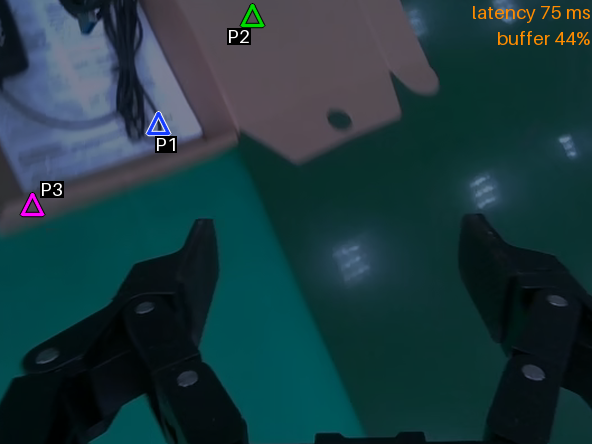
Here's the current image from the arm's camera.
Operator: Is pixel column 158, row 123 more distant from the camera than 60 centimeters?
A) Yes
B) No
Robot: B) No
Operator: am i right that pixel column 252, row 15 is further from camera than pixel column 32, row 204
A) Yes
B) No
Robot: A) Yes
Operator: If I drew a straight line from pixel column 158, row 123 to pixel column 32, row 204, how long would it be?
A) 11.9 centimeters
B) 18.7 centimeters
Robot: A) 11.9 centimeters
